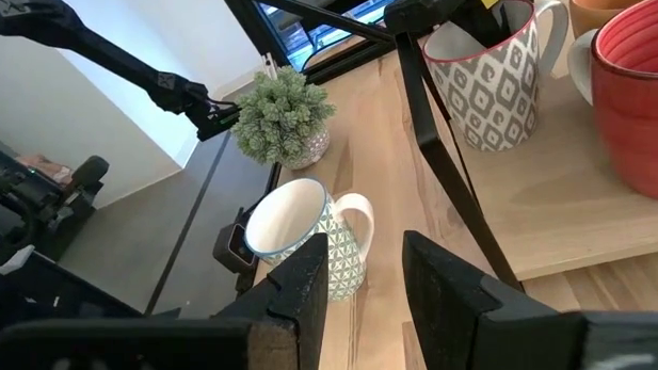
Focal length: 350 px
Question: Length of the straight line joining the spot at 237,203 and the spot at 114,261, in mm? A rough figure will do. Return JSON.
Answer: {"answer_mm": 1150}

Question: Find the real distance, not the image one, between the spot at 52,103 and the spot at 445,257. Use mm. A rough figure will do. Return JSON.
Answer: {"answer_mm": 3479}

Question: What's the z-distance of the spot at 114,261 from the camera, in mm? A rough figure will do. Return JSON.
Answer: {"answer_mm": 2608}

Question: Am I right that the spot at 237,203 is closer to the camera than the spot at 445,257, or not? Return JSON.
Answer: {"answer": false}

